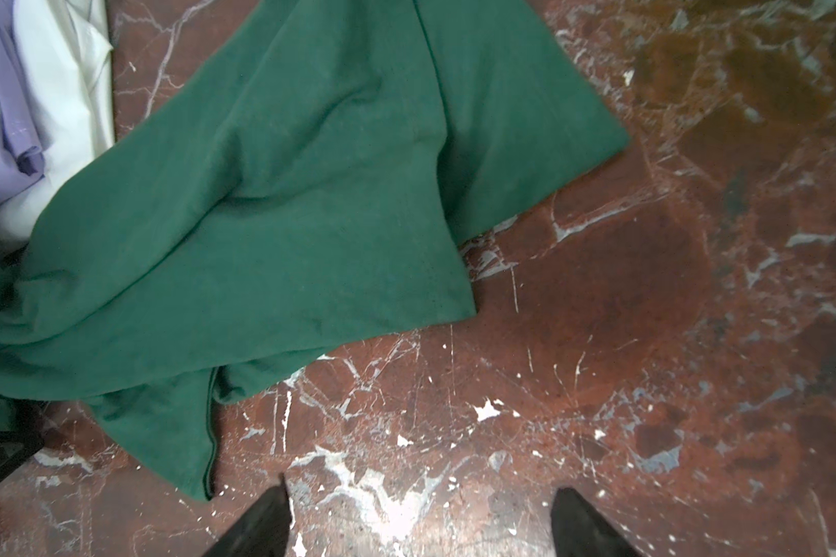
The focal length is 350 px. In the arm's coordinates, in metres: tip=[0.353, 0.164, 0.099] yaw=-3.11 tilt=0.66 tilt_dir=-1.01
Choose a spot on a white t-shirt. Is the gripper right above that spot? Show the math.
White t-shirt: pixel (65, 103)
Spot straight below the gripper: (476, 425)
Gap right in the picture: about -0.329 m
Gap up in the picture: about 0.226 m
Picture right, in the arm's axes = (cos(yaw), sin(yaw)) = (cos(-3.11), sin(-3.11)) = (-1.000, -0.032)
Picture up, in the arm's axes = (-sin(yaw), cos(yaw)) = (0.032, -1.000)
Move = gap right * picture right + gap up * picture up = -0.329 * (-1.000, -0.032) + 0.226 * (0.032, -1.000) = (0.336, -0.215) m
Goal = tip + move = (0.353, 0.164) + (0.336, -0.215) = (0.689, -0.051) m
Length of the move = sqrt(0.336^2 + (-0.215)^2) = 0.399 m
Lined up (within 0.02 m)? 0.399 >= 0.02, so no
